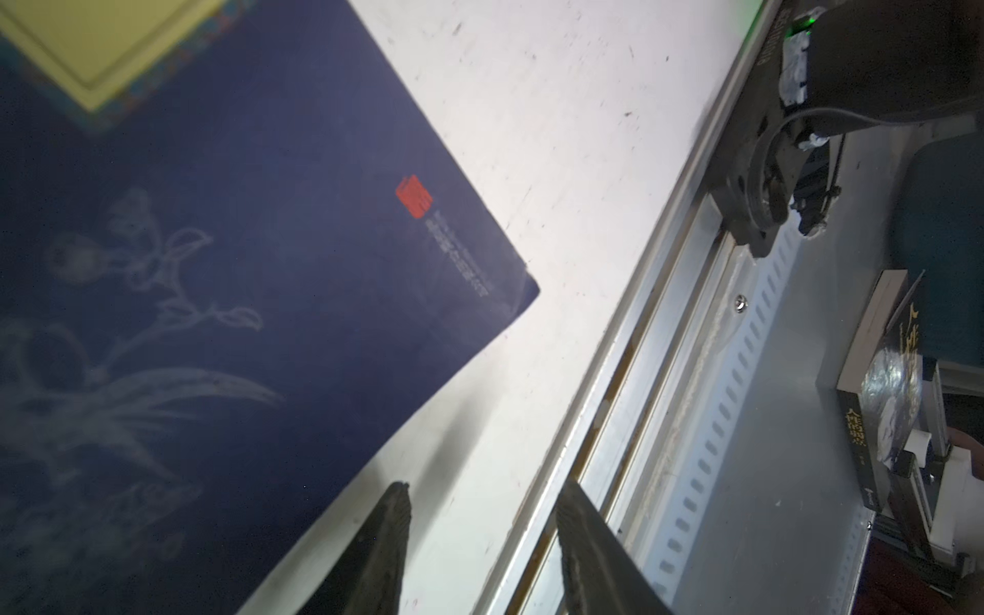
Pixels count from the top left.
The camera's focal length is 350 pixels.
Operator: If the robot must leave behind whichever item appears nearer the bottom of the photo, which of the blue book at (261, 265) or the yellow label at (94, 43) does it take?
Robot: the yellow label
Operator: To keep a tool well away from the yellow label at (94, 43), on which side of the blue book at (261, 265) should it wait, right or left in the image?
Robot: right
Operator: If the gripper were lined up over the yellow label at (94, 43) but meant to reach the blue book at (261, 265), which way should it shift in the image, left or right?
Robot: right
